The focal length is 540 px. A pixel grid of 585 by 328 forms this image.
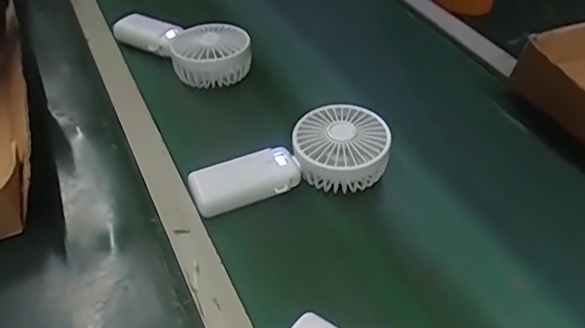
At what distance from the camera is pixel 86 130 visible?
0.511 m

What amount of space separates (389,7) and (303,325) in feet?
2.043

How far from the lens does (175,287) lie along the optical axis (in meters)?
0.397

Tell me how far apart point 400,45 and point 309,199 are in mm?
316

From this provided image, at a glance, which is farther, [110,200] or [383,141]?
[383,141]

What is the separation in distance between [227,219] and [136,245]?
9.1 cm

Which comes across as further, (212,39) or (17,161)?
(212,39)

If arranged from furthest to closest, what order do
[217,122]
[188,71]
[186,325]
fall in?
[217,122], [188,71], [186,325]

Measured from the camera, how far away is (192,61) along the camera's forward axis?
58.8cm

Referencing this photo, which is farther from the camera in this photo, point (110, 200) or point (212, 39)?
point (212, 39)

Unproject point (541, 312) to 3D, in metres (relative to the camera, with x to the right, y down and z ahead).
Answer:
(0.198, 0.119, 0.430)

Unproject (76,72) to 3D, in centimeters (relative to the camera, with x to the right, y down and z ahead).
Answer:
(-23.2, -9.8, 58.0)

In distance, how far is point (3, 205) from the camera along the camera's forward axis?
0.391m

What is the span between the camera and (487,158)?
527 millimetres

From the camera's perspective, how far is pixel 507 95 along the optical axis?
2.027 feet

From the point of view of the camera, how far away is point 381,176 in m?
0.504

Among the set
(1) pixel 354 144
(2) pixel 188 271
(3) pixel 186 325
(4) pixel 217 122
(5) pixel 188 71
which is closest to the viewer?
(3) pixel 186 325

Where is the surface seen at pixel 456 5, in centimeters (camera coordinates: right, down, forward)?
(24.0, -23.2, 79.0)

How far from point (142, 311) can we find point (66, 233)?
0.099 metres

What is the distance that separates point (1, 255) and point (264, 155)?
0.746 feet

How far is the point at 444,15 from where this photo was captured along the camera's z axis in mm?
800

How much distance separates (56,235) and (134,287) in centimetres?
9.0

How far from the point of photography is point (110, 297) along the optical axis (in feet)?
1.282
